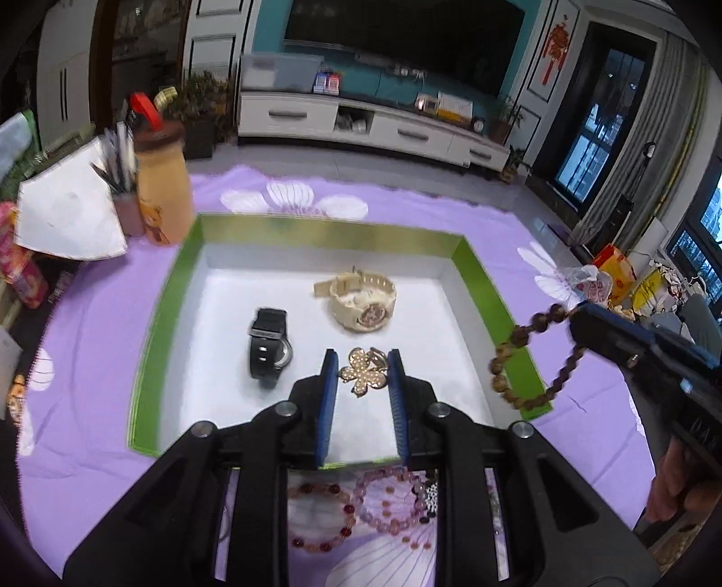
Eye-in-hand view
distance camera the green box
[cm]
About 14.6 cm.
distance camera the tan bottle
[cm]
About 23.1 cm.
distance camera the cream watch seen at [363, 301]
[cm]
About 23.9 cm.
distance camera the gold flower brooch
[cm]
About 11.8 cm.
distance camera the black watch seen at [269, 349]
[cm]
About 16.5 cm.
Determine whether the cream watch seen at [363, 301] is narrower than 4 cm. (yes/no)
No.
